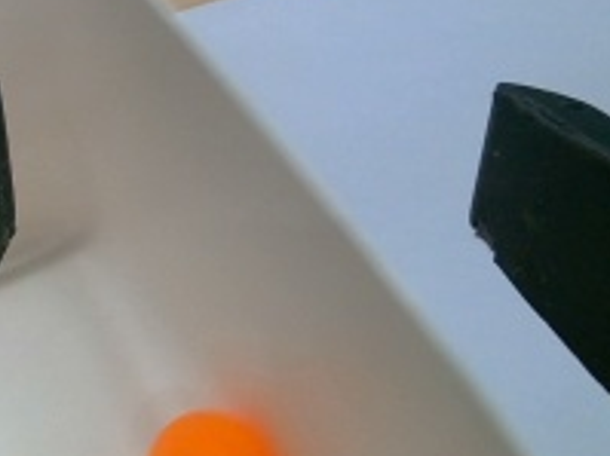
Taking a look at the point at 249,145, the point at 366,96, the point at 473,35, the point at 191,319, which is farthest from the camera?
the point at 473,35

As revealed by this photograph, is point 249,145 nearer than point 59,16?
Yes

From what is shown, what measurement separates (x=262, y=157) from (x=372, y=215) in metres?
0.176

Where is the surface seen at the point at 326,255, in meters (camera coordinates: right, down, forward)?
(0.004, 0.006, 0.147)

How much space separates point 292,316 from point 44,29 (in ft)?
0.367

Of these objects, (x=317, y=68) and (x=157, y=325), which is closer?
(x=157, y=325)

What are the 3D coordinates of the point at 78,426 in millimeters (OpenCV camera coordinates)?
(-85, 75, 243)

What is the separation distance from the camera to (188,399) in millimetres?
256

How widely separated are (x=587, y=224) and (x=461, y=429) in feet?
0.176

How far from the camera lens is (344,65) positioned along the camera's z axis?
0.372 metres

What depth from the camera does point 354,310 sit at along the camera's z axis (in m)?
0.147

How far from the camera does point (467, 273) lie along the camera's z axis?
0.315 m

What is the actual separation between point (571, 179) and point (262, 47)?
0.965 ft

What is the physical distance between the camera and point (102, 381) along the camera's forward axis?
25.4 cm

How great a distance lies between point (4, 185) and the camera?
10.1 centimetres

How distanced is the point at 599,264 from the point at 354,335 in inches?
2.67

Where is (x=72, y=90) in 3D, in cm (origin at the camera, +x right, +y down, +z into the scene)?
(-7.6, -4.5, 20.7)

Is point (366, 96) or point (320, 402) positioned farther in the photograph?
point (366, 96)

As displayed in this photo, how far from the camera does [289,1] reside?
0.393 metres

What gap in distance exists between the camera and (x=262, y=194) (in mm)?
159

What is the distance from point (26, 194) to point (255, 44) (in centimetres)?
17.3

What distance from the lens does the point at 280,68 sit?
1.185 feet

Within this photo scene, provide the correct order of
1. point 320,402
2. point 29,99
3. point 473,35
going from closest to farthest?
1. point 320,402
2. point 29,99
3. point 473,35
